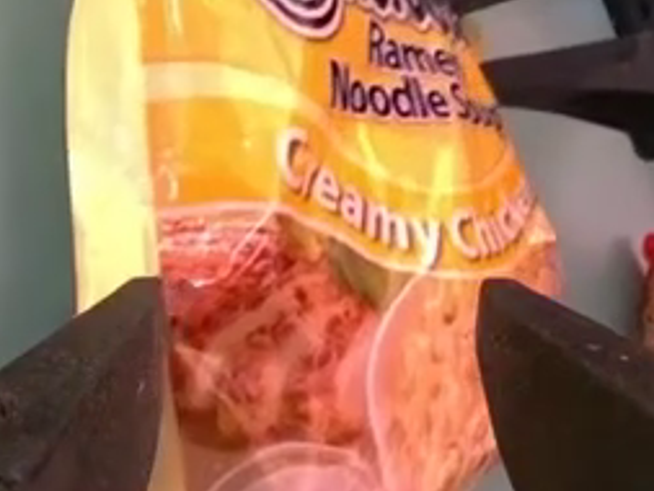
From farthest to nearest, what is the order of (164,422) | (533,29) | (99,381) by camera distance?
(533,29), (164,422), (99,381)

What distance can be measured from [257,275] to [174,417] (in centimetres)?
2.2

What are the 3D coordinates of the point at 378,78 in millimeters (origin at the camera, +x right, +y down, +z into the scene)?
(9, -29, 145)

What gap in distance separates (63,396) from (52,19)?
67mm

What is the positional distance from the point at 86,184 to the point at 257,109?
0.089 ft

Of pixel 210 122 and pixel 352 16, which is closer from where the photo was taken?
pixel 210 122

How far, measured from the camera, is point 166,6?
0.116 meters

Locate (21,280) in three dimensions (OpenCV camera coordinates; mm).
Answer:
(-40, 5, 106)

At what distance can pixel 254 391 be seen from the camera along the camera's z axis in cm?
11.5

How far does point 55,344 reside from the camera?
83 millimetres

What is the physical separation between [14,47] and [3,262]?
1.19 inches

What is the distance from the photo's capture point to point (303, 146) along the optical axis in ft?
0.411

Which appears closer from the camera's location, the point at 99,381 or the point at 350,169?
the point at 99,381

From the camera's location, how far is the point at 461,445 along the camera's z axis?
0.144 meters

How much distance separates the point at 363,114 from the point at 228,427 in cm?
5.7

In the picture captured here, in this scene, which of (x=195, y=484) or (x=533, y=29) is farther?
(x=533, y=29)

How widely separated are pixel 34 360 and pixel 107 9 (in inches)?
2.18

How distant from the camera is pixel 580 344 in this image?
87 millimetres

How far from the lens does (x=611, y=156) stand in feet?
1.185

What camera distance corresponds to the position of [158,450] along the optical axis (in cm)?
10.6

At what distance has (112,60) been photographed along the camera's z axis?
11.1 centimetres

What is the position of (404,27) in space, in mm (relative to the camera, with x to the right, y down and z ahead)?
(14, -41, 157)

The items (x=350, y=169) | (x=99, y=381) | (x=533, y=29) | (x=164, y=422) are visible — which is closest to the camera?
(x=99, y=381)
